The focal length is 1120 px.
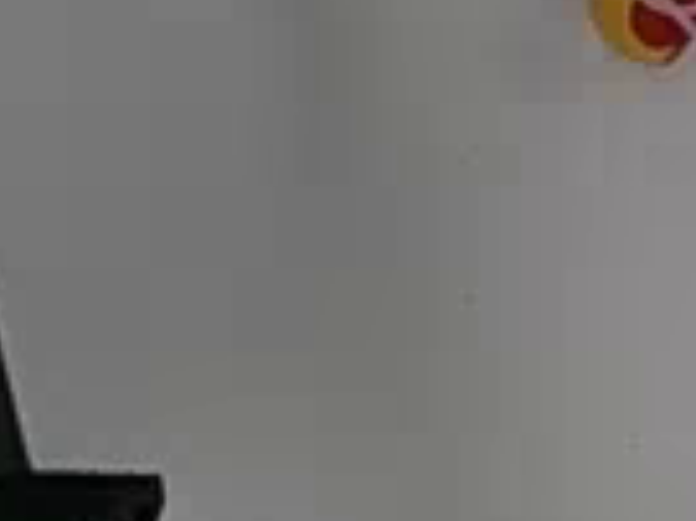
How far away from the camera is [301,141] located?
293mm

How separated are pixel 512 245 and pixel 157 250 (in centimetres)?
9.2

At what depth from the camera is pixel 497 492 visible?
337mm

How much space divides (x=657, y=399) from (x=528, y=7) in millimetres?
125

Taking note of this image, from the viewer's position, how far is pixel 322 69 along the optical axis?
0.937 feet

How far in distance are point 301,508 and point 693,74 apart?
0.17m

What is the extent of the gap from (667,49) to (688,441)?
0.13 metres

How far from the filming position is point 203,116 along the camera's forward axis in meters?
0.29

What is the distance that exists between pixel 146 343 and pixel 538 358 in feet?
0.35

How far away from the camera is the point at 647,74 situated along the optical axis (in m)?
0.29

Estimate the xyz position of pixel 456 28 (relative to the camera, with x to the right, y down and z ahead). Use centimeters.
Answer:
(2.8, -5.9, 28.2)

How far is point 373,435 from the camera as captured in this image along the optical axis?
1.073 feet

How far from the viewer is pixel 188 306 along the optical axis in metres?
0.31

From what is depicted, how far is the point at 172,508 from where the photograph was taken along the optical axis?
33.3cm

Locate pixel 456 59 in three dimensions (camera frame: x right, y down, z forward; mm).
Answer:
(28, -52, 285)

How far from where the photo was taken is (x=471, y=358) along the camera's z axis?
31.9cm

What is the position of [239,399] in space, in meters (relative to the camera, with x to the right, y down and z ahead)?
(-0.027, 0.037, 0.321)
